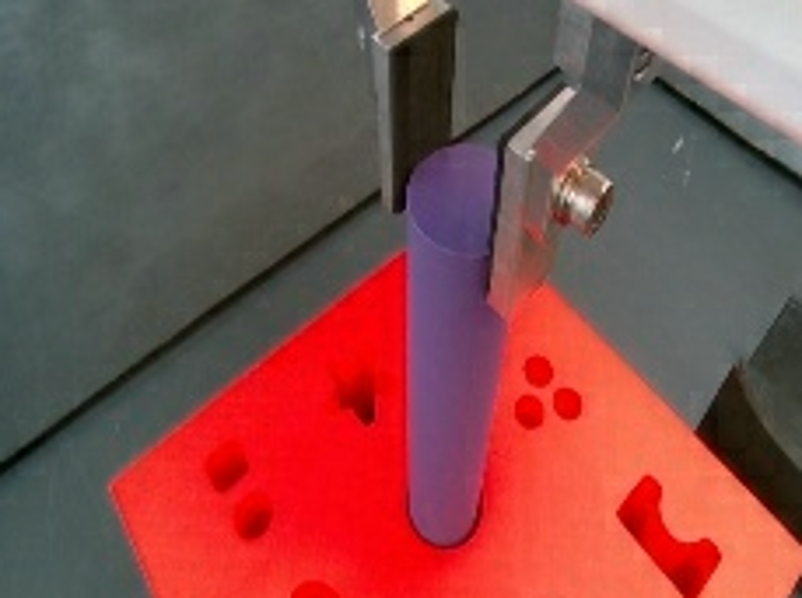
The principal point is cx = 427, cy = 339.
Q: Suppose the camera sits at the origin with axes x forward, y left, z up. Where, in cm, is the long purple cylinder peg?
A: (15.7, -0.7, 0.0)
